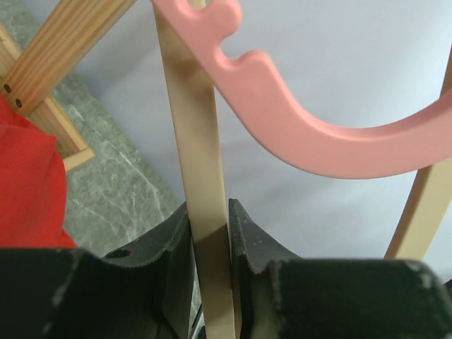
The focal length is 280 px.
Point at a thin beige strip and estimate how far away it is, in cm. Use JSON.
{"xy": [191, 88], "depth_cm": 8.8}
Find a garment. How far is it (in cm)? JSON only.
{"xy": [32, 166], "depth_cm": 28.6}
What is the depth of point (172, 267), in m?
0.067
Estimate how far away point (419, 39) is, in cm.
36.2
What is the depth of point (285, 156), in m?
0.077
